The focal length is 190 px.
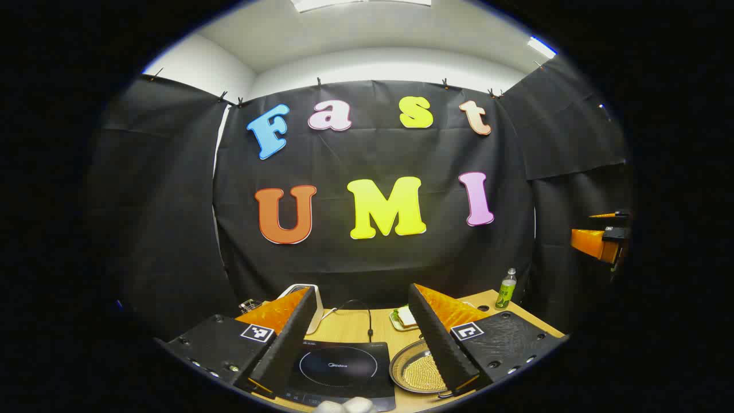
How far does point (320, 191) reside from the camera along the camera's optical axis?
2.619 feet

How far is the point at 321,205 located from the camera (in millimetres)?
795

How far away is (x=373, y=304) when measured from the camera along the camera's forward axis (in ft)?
2.492

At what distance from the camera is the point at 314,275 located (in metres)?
0.762

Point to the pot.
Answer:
(418,370)

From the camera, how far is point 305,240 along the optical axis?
776 millimetres

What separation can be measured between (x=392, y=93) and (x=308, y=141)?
0.573 metres

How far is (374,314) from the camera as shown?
63.4 cm

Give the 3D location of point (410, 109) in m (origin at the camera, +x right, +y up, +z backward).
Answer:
(0.242, 0.613, -0.843)

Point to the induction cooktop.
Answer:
[338, 367]

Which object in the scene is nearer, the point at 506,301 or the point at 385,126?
the point at 506,301

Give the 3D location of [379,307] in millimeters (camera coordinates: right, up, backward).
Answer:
(67, -536, -759)

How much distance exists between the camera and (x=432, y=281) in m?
0.767

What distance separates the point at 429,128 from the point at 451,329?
0.993 m

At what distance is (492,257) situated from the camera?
72.0 centimetres

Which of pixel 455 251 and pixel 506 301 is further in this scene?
pixel 455 251

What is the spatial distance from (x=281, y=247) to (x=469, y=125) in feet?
4.023

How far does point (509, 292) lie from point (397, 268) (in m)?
0.503
